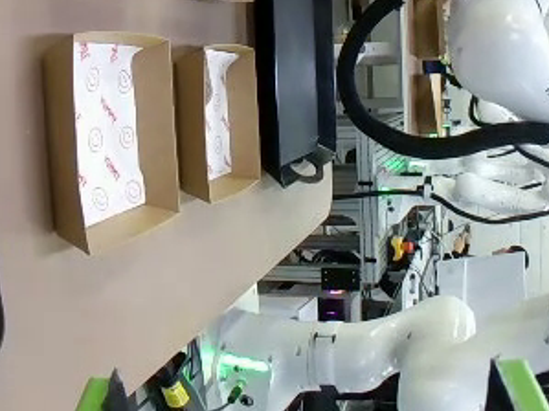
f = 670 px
<question>Has point column 527, row 206 got more than 1 meter of space between it and the camera?</question>
<answer>yes</answer>
<question>What's the distance from my viewpoint to point column 454, row 182? (in meters)</question>
<answer>About 2.660 meters from the camera.</answer>
<question>Is point column 215, row 263 out past 1 meter from the camera?</question>
<answer>no</answer>
<question>Point column 230, row 336 — depth? (in meters)</question>
<answer>Roughly 1.052 meters.</answer>
